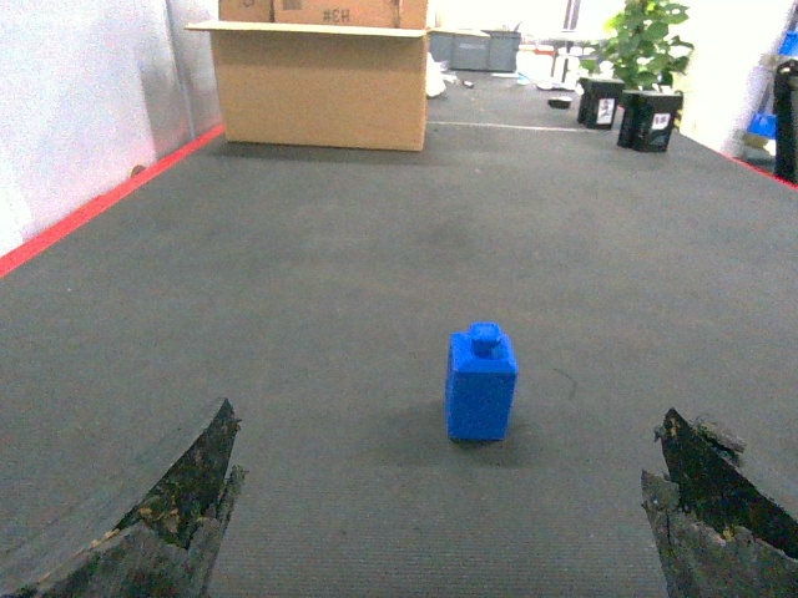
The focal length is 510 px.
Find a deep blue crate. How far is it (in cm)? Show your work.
Position in the image: (483, 368)
Endpoints: (447, 381), (515, 381)
Apparent span = 515 − 447 = 68 px
True span ≈ 4.9 cm
Depth = focal length × true span / apparent span = 510 × 4.9 / 68 = 36.8 cm
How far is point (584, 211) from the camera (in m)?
0.864
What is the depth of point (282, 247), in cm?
69.2
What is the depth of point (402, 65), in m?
1.048
